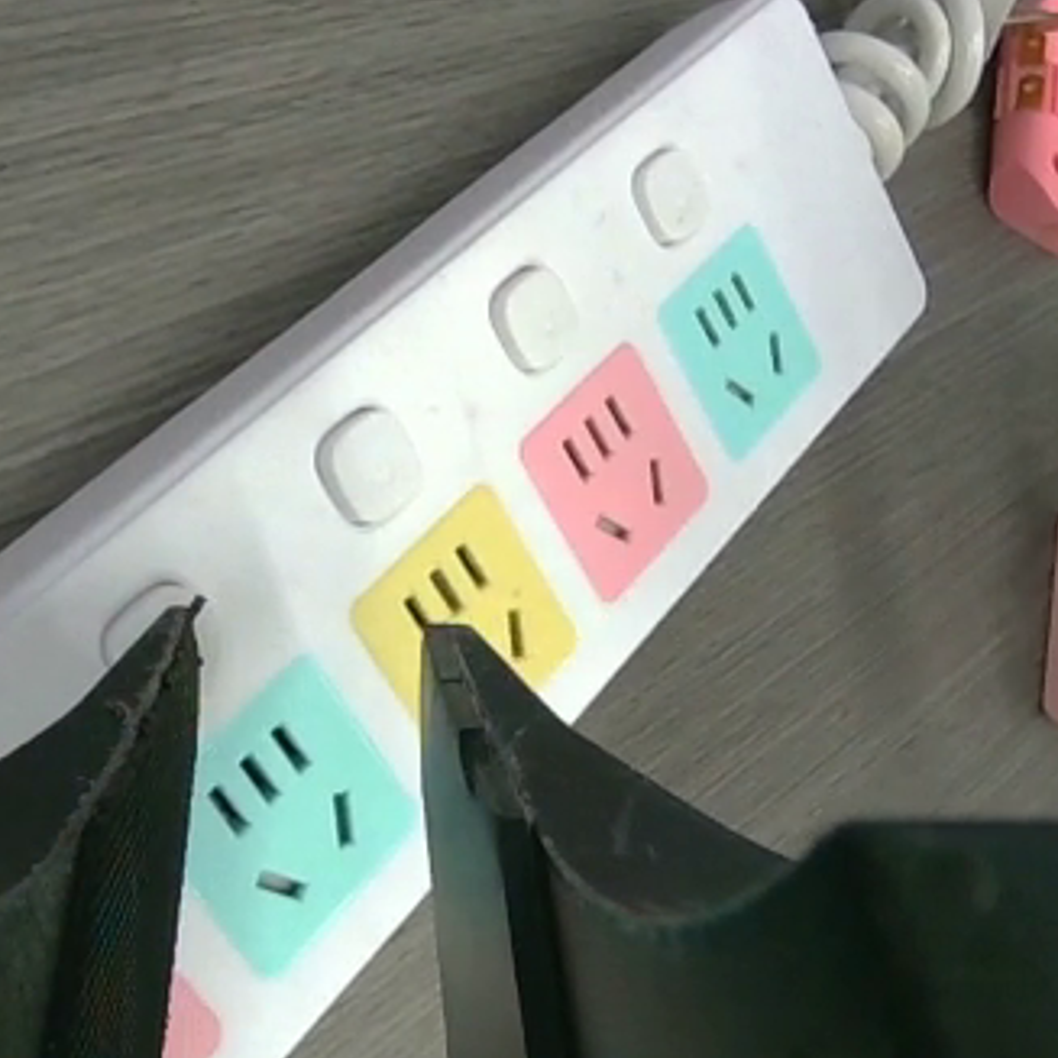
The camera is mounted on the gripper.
Keeping the blue outlet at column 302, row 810 where it is, which way must the socket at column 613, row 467 be moved to reach it, right or left? Return JSON. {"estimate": "left"}
In the image, should the blue outlet move up or down to reach the power strip? Return JSON. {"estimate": "up"}
To put the blue outlet where the power strip is, should it go right or left in the photo? Return JSON. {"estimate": "right"}
Is the blue outlet less broad than 6 cm? Return JSON. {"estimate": true}
If you start at the socket and move toward the blue outlet in the picture, do you go down or up? Return JSON. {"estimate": "down"}
